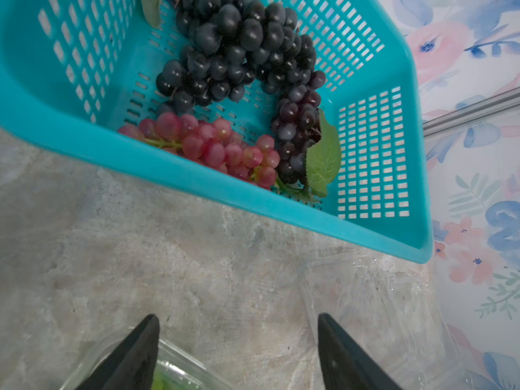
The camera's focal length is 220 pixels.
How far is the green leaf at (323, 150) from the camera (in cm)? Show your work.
Actual span ≈ 7.8 cm
Opposite edges: (321, 197), (325, 117)
Span in the image = √((325 − 321)² + (197 − 117)²) = 80 px
Depth = focal length × actual span / span in the image = 220 × 7.8 / 80 = 21.4 cm
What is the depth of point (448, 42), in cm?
41.1
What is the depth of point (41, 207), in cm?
14.5
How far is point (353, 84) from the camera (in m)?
0.316
